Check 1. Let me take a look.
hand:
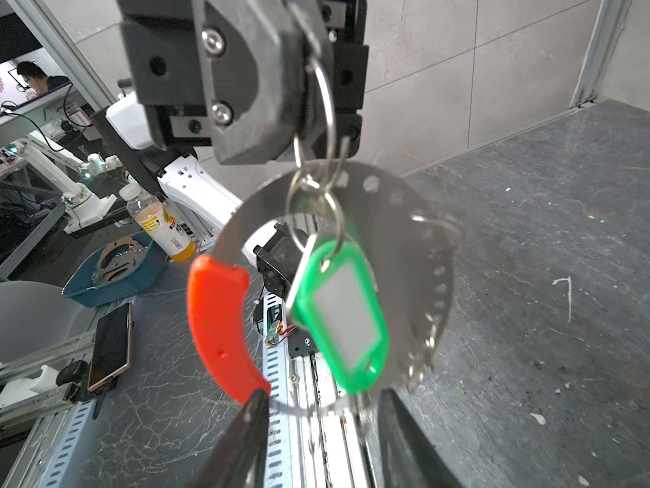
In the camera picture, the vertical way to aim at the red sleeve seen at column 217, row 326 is up.
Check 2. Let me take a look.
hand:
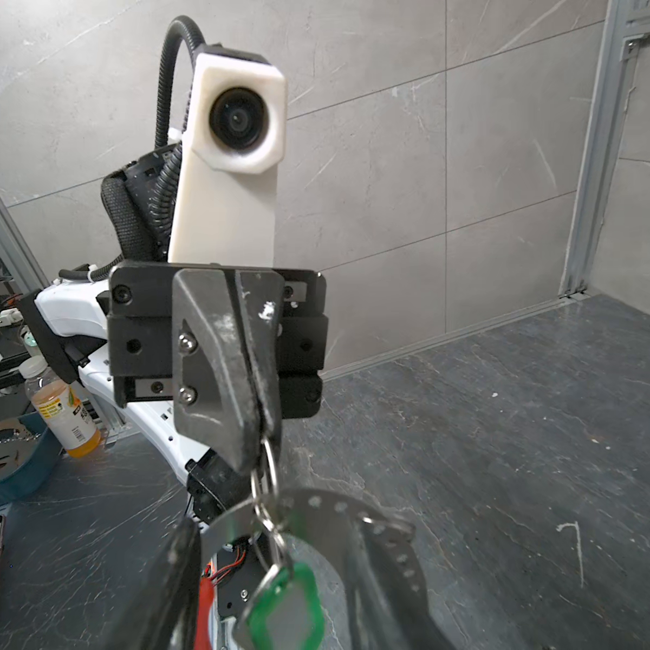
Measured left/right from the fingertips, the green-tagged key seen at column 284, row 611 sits 0.5 cm to the right.
